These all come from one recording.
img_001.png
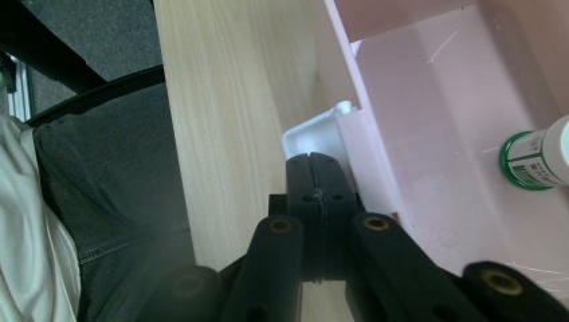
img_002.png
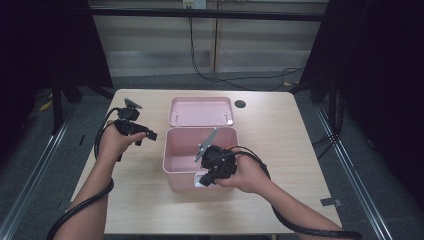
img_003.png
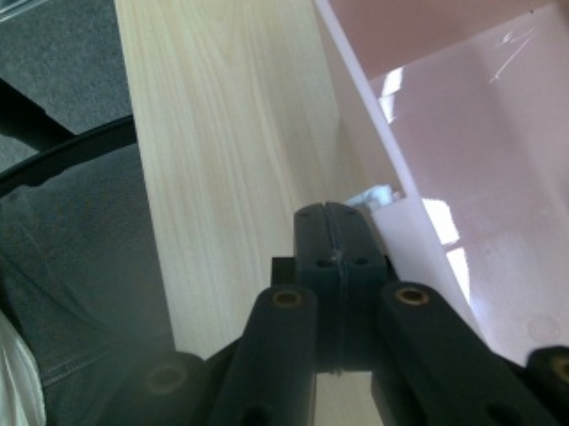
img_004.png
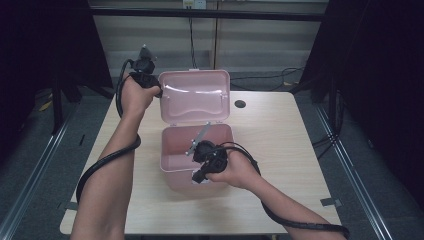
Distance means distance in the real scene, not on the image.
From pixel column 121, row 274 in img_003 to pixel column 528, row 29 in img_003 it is 32.7 cm.
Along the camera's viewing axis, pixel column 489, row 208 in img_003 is 19.6 cm out.
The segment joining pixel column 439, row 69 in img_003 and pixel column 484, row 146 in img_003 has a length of 4.9 cm.
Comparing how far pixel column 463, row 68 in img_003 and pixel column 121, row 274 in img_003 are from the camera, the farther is pixel column 121, row 274 in img_003.
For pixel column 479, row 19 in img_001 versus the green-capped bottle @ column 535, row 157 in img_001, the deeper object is pixel column 479, row 19 in img_001.
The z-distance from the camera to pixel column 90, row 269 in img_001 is 29.3 cm.
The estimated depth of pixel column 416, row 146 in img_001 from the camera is 20.5 cm.
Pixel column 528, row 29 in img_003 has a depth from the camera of 20.4 cm.
